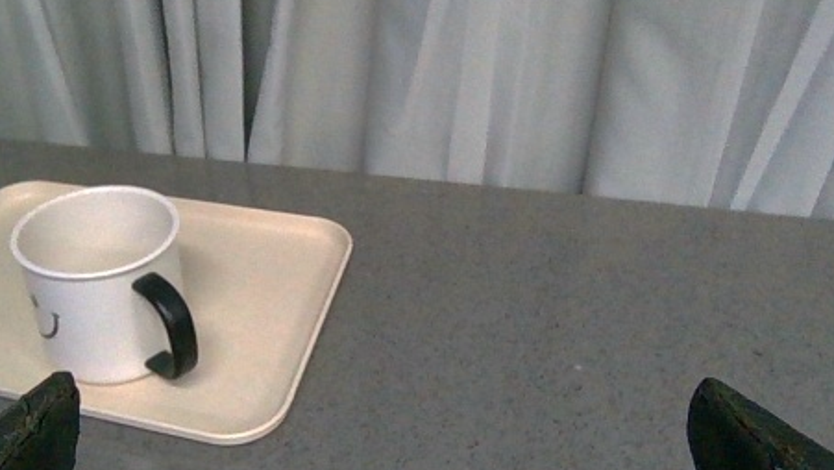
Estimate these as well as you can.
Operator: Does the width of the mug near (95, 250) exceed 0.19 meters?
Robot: No.
